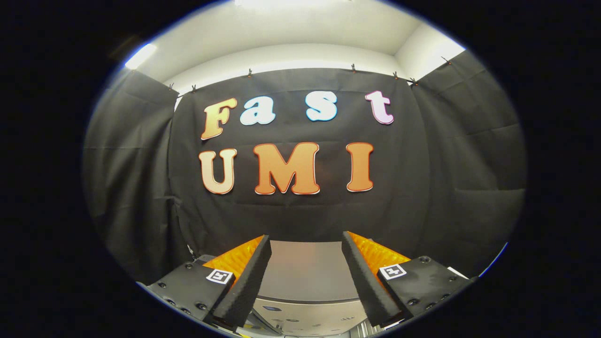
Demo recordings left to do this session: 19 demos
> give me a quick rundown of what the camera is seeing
A fisheye view shows dark fabric hung up with large cut-out letters spelling "Fast UMI" on it. Two gripper fingers with orange parts and small square markers reach in from the bottom. The ceiling and bright lights show along the top.
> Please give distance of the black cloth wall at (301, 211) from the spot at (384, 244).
roughly 58.6 centimetres
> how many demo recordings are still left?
There are 19 demos left to record.
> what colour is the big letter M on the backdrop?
Orange-brown
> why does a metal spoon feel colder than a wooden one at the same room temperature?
Metal conducts heat away from your hand faster than wood does.
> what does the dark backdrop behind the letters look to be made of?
It looks like fabric, with visible creases and folds.
